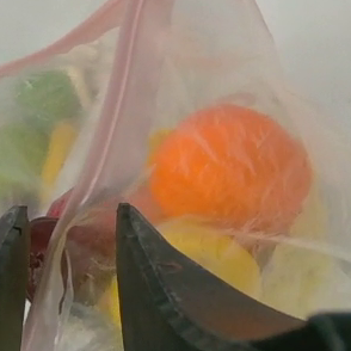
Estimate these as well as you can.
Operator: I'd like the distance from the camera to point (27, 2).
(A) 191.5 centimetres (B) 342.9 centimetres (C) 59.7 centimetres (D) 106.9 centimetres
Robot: C
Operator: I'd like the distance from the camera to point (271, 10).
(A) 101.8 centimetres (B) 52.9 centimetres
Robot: B
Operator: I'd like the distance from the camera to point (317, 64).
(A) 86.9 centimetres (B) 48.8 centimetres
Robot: B
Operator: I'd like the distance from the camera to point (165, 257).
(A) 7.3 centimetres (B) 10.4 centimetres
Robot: B
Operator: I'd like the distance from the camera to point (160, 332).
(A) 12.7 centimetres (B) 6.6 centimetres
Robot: B
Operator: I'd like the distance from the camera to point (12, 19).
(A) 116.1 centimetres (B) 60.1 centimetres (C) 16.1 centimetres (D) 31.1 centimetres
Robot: B
